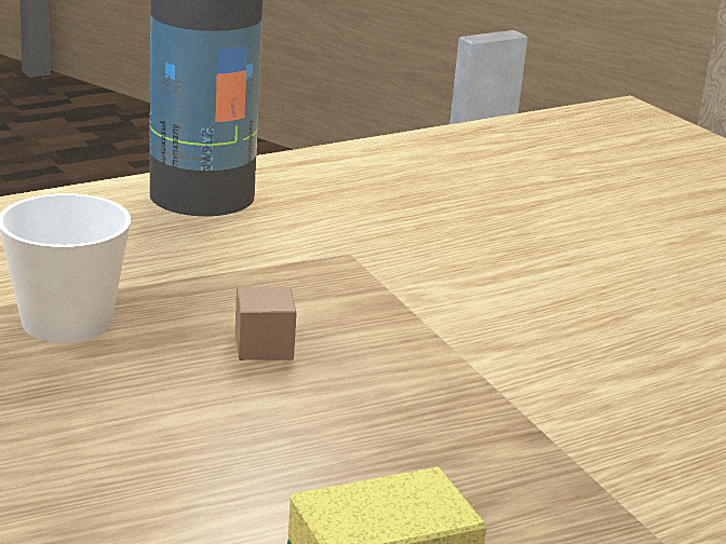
Q1. What's the distance from my viewpoint to the cup at <65, 275>?
A1. 90.6 centimetres

Q2. Checking: how far is the spot at pixel <454, 234> from my camera right now?
A2. 114.6 centimetres

Q3. Ranking the cube at <265, 323> and the spot at pixel <384, 542> by distance from the camera, which comes out farther?
A3. the cube at <265, 323>

Q4. does the spot at pixel <34, 264> exceed 200 centimetres in distance from the camera
True or false?
A4. false

Q5. So how far away from us is the spot at pixel <259, 528> in this picture?
A5. 77.0 centimetres

Q6. Distance of the spot at pixel <254, 411> from the lens?
A6. 87.7 centimetres

Q7. quick q: the spot at pixel <254, 296> farther from cam than the spot at pixel <23, 195>? True or false?
A7. false

Q8. I'd like to know the distance between the spot at pixel <254, 296> and the spot at pixel <384, 542>.
A8. 27.2 centimetres

